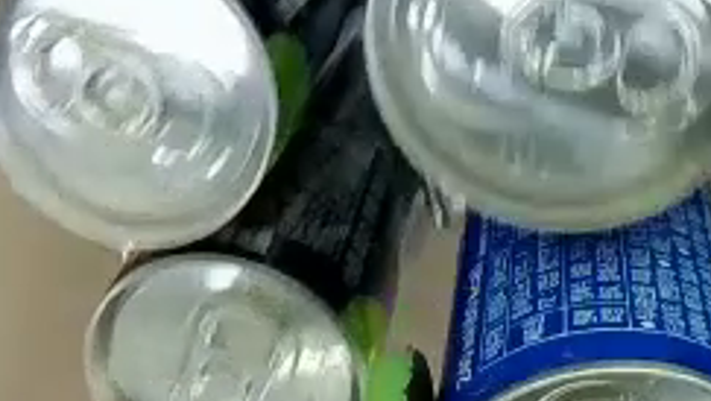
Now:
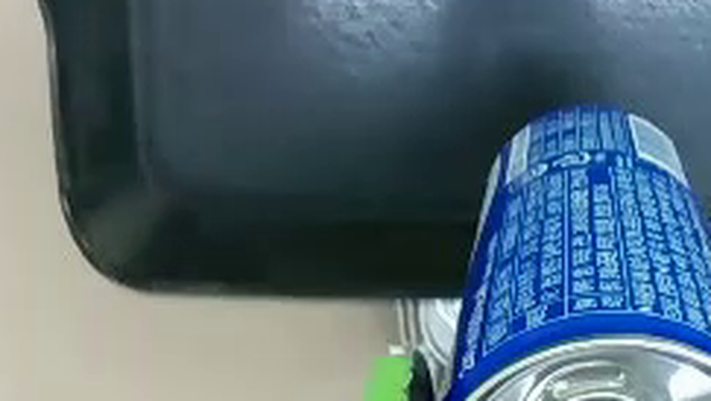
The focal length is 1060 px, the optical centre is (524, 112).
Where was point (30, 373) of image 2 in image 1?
out of view
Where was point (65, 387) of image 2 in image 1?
out of view
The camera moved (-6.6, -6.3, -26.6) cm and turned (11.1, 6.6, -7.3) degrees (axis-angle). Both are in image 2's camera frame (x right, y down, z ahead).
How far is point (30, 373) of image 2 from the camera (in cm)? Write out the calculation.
Match in image 1: out of view, so can't triangulate
Depth ≈ 54.7 cm
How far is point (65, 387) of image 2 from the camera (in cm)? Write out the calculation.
Match in image 1: out of view, so can't triangulate
Depth ≈ 54.9 cm
